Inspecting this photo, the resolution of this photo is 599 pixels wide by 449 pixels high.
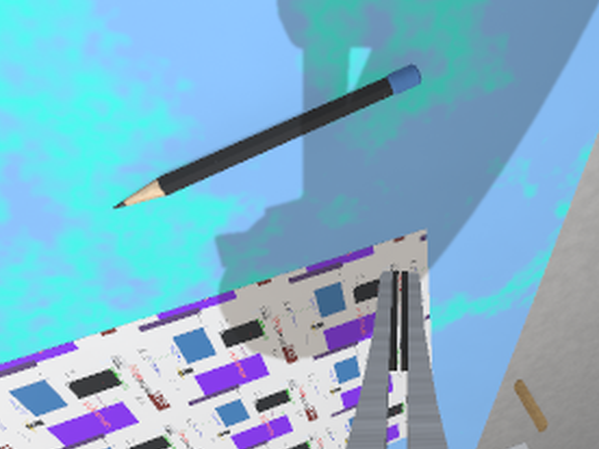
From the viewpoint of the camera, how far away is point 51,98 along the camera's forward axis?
0.167 metres

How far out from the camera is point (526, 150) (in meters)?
0.220

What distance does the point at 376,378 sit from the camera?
0.093 meters

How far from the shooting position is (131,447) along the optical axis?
0.300 metres

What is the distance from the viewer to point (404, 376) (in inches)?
12.79

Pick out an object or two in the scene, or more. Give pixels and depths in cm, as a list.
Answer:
- pencil (276, 135): 18.1 cm

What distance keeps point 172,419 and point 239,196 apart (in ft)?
0.487

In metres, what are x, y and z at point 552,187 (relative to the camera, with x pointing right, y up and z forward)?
(0.134, 0.018, 0.241)

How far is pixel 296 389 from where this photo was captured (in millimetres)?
303

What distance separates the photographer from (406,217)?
0.232 meters

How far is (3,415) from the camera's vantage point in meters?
0.258

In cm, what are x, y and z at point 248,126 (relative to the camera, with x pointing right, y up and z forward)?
(-1.8, 3.6, 18.5)
